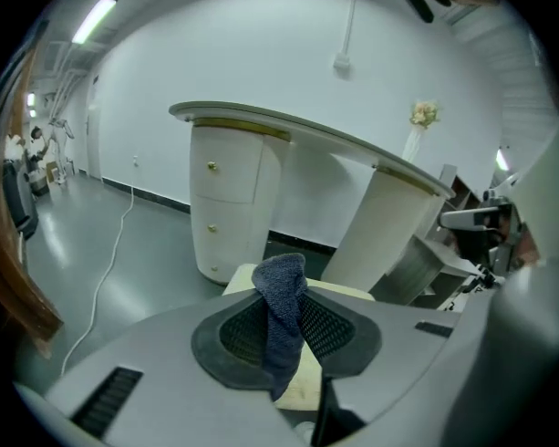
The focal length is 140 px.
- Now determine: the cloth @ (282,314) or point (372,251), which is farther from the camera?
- point (372,251)
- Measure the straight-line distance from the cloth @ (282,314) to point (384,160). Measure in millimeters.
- 457 millimeters
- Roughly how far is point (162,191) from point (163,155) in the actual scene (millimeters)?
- 335 millimeters
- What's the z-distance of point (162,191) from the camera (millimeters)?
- 1060 millimeters
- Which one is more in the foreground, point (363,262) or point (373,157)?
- point (373,157)
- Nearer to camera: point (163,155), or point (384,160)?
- point (384,160)
